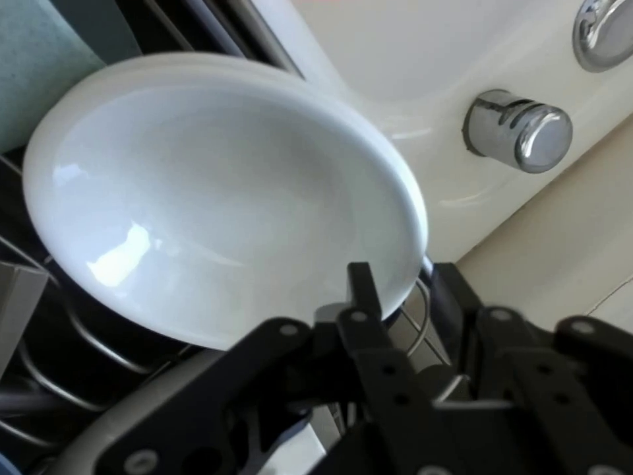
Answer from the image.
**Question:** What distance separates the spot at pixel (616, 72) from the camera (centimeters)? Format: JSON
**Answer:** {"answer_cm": 35.4}

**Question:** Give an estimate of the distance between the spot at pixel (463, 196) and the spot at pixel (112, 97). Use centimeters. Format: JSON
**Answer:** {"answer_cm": 27.7}

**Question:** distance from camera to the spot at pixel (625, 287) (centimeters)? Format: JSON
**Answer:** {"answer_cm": 33.2}

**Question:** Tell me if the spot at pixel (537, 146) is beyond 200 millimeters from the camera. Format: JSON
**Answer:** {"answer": true}

